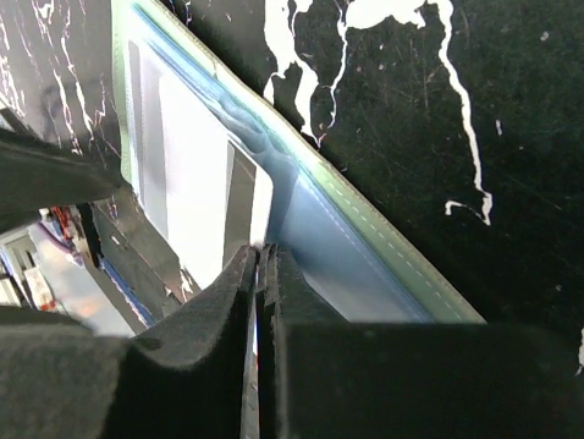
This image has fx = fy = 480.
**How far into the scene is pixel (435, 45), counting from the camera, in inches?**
3.4

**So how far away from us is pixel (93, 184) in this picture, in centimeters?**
15.8

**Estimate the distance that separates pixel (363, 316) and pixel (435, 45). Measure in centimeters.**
7.2

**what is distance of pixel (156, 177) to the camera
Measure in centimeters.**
19.0

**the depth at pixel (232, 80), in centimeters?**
13.5

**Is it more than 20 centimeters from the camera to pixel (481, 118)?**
no

